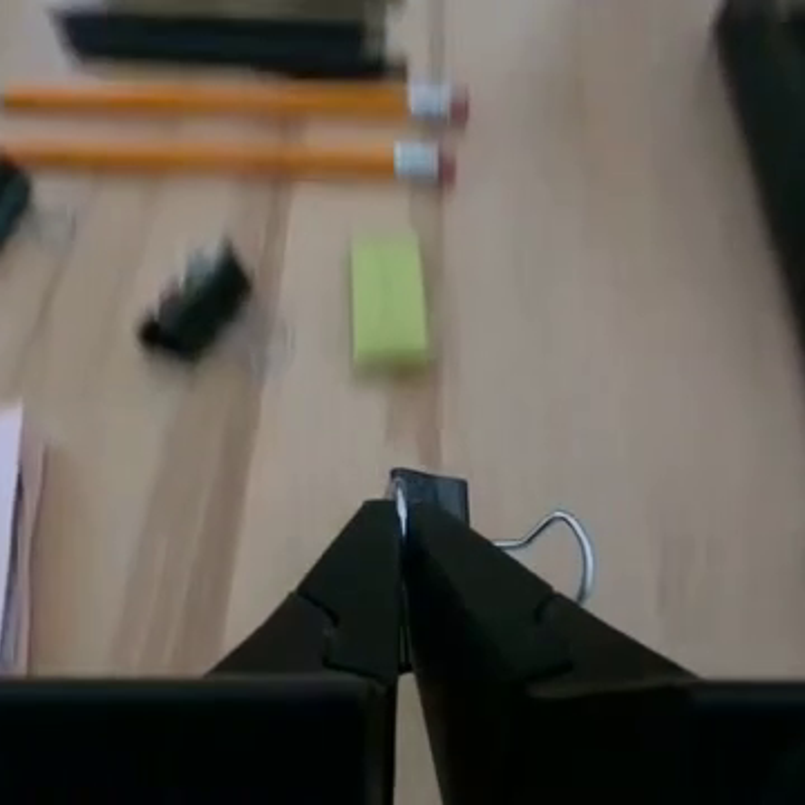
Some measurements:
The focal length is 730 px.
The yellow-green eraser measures 2.0 centimeters across.
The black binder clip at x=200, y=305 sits 20.2 centimeters from the camera.
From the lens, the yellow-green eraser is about 19.2 centimeters away.
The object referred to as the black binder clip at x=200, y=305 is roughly 3.4 centimeters long.
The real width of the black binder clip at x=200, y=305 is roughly 1.7 centimeters.
